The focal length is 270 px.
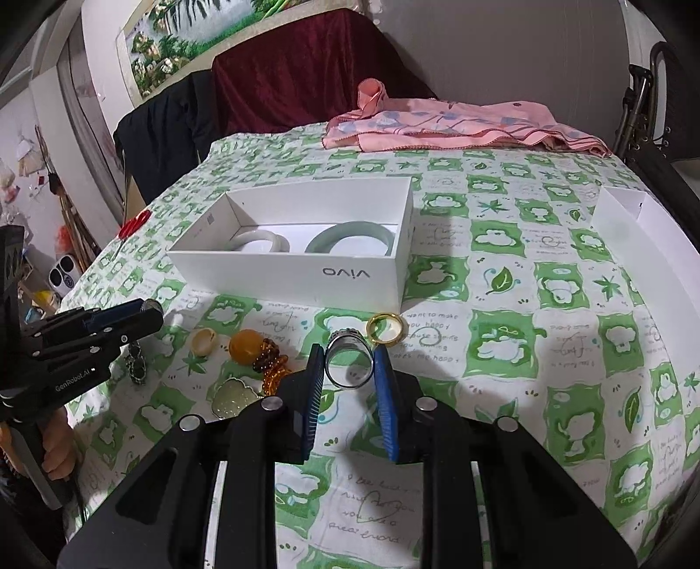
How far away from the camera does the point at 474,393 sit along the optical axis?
116 mm

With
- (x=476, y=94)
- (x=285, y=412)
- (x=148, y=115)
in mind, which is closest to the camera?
(x=285, y=412)

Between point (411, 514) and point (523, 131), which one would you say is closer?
point (411, 514)

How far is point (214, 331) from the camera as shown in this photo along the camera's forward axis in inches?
6.98

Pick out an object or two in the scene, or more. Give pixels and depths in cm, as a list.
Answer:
- white box [306, 280]: 15.9 cm

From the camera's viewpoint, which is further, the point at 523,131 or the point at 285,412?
the point at 523,131

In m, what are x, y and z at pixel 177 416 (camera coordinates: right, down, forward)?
(-0.109, 0.083, 0.132)

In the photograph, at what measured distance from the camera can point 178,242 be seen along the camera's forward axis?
197 mm

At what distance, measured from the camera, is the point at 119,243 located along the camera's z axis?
0.370 m

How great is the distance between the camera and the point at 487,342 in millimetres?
133

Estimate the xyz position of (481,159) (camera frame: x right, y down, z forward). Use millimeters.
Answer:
(174, -166, 289)

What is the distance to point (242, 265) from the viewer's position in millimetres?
167

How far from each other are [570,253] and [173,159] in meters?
1.098

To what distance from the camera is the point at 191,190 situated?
1.428 feet

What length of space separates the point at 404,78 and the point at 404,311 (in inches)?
27.06

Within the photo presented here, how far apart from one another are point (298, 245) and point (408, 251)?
0.097 m

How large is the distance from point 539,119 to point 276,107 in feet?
2.090

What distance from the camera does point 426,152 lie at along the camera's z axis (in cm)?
32.3
